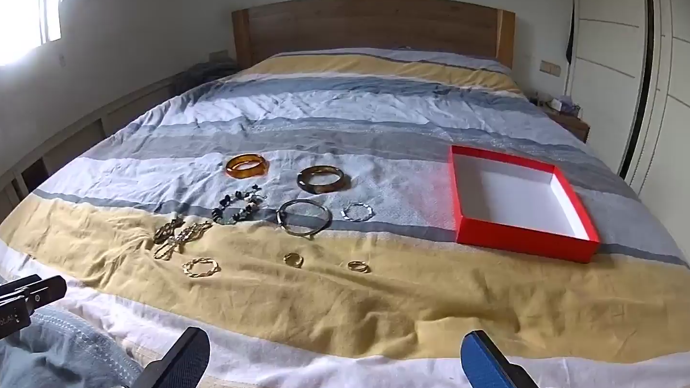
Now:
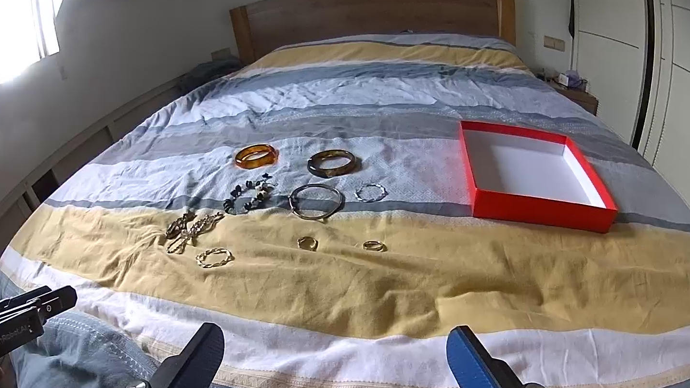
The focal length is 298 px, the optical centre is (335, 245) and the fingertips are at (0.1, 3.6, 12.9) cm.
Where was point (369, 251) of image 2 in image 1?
[353, 272]
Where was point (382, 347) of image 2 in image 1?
[362, 367]
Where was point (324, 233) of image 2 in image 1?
[310, 250]
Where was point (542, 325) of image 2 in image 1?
[518, 352]
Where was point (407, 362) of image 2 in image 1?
[385, 382]
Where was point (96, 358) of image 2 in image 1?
[81, 360]
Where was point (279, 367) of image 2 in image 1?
[261, 381]
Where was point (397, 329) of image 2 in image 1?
[377, 350]
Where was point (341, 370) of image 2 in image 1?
[322, 387]
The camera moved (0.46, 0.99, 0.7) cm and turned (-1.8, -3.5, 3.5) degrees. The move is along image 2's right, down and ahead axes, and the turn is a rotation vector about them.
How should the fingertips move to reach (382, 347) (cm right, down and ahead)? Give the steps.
Match in image 1: (362, 367)
Lens distortion: small
With the camera's turn undone = (362, 367) rotated by (1.8, 3.5, -3.5) degrees = (387, 355)
Disparity in y = 355 - 347 = 8 px, too small to triangulate
Depth by eye ≈ 21.3 cm
Right of the camera ≈ 3.5 cm
Down from the camera ≈ 7.7 cm
From the fingertips = (right, down, depth) - fingertips = (3.5, 7.7, 21.3) - (0.1, 3.6, 12.9) = (3.4, 4.1, 8.4) cm
Between the fingers? no
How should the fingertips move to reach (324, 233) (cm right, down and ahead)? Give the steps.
Match in image 1: (310, 250)
Lens distortion: small
With the camera's turn undone = (310, 250) rotated by (1.8, 3.5, -3.5) degrees = (328, 242)
Disparity in y = 242 - 233 = 9 px, too small to triangulate
Depth by eye ≈ 33.2 cm
Right of the camera = (x - centre x) * depth / focal length = (324 - 335) * 33.2 / 298 = -1.2 cm
Down from the camera = (y - centre y) * depth / focal length = (233 - 245) * 33.2 / 298 = -1.3 cm
From the fingertips = (right, down, depth) - fingertips = (-1.2, -1.3, 33.2) - (0.1, 3.6, 12.9) = (-1.3, -4.9, 20.3) cm
Between the fingers? no
